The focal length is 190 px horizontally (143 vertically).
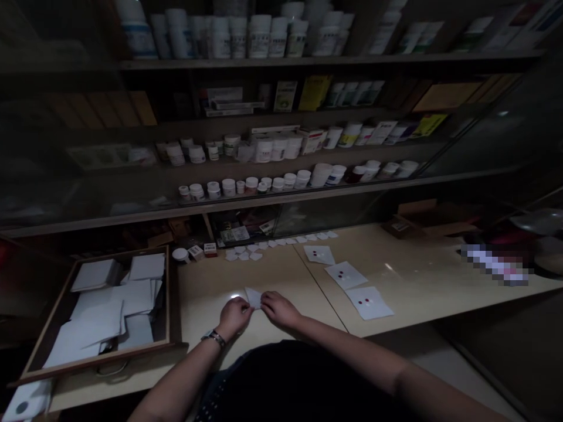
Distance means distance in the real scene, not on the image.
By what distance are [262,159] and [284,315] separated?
53.7 cm

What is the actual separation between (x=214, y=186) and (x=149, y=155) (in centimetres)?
18.6

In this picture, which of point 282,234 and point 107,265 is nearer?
point 107,265

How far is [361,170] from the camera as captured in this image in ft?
2.054

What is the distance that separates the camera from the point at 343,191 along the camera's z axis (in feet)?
2.098

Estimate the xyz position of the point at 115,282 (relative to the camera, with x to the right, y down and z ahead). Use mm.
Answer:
(-524, 309, 489)

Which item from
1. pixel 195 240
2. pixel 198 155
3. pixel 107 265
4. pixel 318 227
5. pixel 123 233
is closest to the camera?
pixel 198 155

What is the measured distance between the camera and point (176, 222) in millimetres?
616

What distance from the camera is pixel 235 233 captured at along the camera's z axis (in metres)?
0.728

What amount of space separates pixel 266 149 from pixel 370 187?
15.58 inches

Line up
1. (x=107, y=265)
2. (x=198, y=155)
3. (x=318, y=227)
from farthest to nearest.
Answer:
(x=318, y=227), (x=107, y=265), (x=198, y=155)

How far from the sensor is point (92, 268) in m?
0.460

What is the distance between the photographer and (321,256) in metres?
0.762

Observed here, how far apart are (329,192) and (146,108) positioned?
1.778 feet

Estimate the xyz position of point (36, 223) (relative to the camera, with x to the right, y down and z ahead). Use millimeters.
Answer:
(-792, 58, 432)

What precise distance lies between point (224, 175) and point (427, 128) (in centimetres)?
61.1

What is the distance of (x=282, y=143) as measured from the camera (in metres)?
0.457

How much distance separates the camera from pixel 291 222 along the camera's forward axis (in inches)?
32.17

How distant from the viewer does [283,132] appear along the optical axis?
0.488 m

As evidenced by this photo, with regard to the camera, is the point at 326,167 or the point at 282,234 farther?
the point at 282,234

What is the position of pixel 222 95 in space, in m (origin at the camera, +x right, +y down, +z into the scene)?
(-0.152, -0.403, 0.460)

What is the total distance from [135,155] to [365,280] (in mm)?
857
